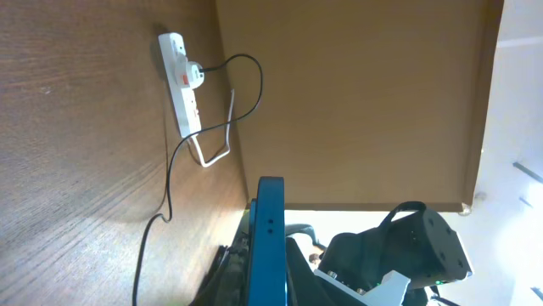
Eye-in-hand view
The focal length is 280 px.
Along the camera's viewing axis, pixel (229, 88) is 0.921m out.
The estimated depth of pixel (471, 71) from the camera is 0.794m.
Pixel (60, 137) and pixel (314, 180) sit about 0.813m from each other.
